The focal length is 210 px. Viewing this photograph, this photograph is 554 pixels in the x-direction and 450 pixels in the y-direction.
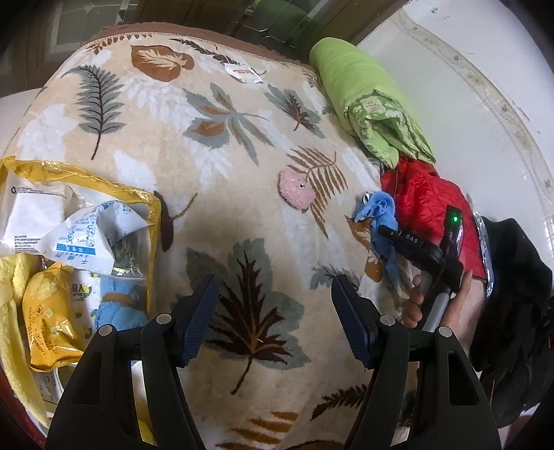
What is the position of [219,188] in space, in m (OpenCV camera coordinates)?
(-0.062, -0.043, 0.232)

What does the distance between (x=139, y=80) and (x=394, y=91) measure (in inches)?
18.95

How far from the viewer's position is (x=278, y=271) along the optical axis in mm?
238

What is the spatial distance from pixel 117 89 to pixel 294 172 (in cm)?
29.1

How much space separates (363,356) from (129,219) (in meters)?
0.155

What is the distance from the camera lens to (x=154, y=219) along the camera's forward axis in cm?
14.1

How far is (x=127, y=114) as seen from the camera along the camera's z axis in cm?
18.4

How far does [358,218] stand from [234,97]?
300mm

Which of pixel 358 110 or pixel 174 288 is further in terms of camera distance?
pixel 358 110

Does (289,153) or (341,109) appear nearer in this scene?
(289,153)

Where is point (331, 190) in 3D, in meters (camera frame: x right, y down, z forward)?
(0.097, -0.063, 0.352)

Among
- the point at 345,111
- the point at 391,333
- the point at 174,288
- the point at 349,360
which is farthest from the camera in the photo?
the point at 345,111

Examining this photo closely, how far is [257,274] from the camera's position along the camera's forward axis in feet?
0.727

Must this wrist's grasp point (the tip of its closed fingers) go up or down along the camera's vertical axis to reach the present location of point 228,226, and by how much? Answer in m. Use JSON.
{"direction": "up", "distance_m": 0.035}

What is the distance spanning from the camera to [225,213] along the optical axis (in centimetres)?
22.5

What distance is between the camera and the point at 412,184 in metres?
0.388

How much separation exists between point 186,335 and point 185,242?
5.26 inches

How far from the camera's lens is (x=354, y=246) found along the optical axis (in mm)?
331

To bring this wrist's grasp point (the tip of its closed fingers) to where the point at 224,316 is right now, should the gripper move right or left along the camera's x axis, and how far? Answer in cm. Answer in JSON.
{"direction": "left", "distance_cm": 4.7}

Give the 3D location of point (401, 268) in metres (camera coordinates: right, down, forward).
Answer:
(0.268, 0.087, 0.387)

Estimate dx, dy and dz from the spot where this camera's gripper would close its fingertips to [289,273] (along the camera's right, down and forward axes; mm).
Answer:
(18, 19, 115)

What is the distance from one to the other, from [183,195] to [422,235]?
0.427m

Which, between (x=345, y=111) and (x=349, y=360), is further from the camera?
(x=345, y=111)

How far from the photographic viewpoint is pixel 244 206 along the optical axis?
0.799 ft

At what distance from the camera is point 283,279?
238mm

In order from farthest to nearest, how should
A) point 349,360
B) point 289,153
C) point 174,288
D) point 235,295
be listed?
1. point 289,153
2. point 349,360
3. point 235,295
4. point 174,288

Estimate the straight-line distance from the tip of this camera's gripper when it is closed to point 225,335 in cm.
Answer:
9.3
